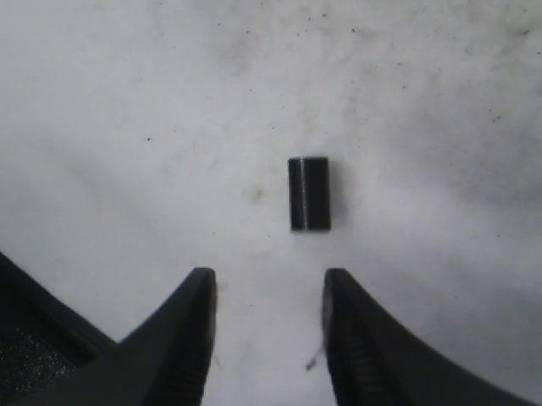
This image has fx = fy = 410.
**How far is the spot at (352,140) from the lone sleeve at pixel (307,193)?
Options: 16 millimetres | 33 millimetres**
33 millimetres

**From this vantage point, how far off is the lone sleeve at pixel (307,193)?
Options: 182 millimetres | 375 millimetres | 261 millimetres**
182 millimetres

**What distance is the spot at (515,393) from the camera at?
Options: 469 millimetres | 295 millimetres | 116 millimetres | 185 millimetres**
185 millimetres

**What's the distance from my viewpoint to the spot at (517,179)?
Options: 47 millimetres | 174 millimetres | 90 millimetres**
174 millimetres

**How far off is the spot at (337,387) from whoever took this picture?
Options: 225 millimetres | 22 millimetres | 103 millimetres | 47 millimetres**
103 millimetres

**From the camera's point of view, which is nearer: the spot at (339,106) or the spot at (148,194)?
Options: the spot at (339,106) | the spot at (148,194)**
the spot at (339,106)

